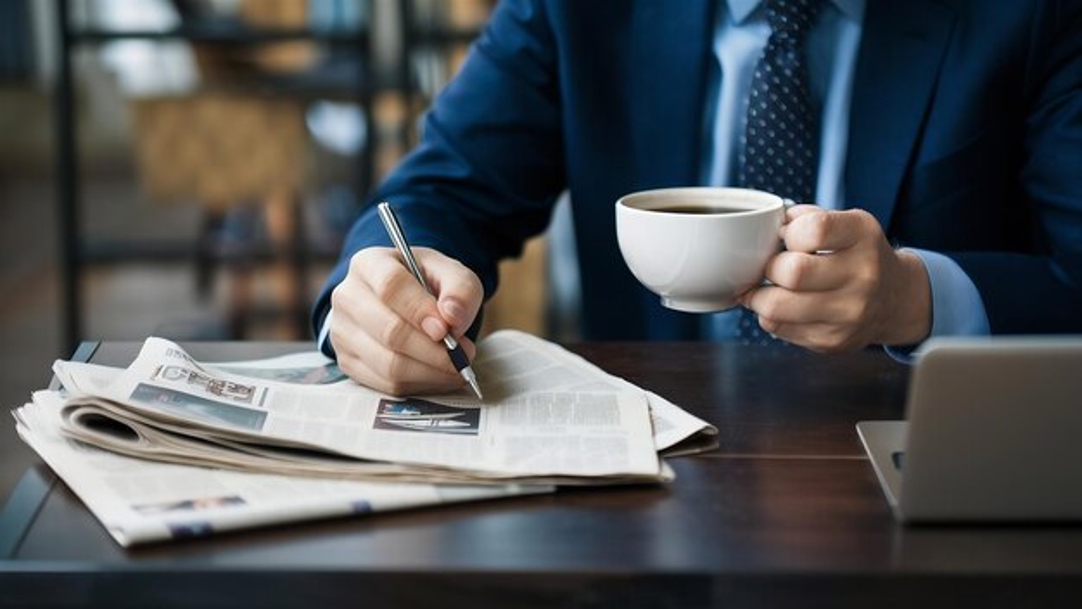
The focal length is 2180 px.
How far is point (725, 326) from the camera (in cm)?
172.2
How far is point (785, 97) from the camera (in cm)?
164.3
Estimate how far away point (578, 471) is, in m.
1.192
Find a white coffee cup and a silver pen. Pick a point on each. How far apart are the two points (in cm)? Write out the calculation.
White coffee cup: at (699, 243), depth: about 130.7 cm
Silver pen: at (420, 277), depth: about 138.4 cm
Gap across the image: about 17.2 cm
Depth gap = 138.4 - 130.7 = 7.7 cm
Total distance = sqrt(gap across the image^2 + depth gap^2) = sqrt(17.2^2 + 7.7^2) = 18.8 cm
